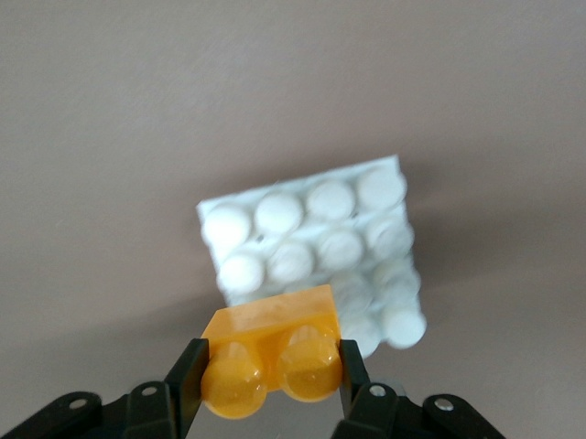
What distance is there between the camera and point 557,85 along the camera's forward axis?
221mm

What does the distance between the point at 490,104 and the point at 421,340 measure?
17.0 centimetres

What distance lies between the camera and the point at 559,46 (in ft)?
0.705

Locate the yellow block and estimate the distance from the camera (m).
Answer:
(272, 353), 0.156 m

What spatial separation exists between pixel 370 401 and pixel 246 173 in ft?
0.502

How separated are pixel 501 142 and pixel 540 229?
0.071 meters

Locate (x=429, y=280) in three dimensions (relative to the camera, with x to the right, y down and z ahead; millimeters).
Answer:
(95, 40, 251)

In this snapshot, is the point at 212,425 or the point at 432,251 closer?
the point at 432,251

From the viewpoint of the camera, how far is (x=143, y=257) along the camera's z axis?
9.12 inches

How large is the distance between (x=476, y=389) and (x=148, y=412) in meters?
0.270

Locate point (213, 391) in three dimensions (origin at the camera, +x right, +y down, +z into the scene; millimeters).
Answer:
(-32, 66, 138)

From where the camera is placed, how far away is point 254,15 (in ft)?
0.650

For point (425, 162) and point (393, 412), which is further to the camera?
point (425, 162)

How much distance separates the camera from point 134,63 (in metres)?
0.200

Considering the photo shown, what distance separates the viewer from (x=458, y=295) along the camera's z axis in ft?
0.840

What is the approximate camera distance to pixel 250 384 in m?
0.140

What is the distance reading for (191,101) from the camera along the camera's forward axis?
208 millimetres

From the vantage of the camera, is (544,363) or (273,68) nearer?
(273,68)
